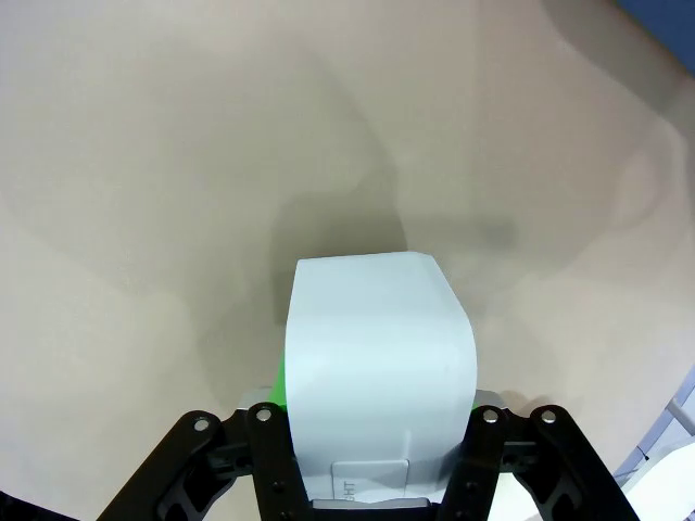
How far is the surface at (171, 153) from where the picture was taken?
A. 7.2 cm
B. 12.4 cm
B. 12.4 cm
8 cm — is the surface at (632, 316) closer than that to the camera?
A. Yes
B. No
B. No
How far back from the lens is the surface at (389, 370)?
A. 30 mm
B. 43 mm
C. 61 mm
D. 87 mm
D. 87 mm
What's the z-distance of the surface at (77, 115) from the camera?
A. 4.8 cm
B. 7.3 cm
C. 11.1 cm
C. 11.1 cm
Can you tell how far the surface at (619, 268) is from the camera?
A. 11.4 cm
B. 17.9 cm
B. 17.9 cm
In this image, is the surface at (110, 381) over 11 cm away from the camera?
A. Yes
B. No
A. Yes
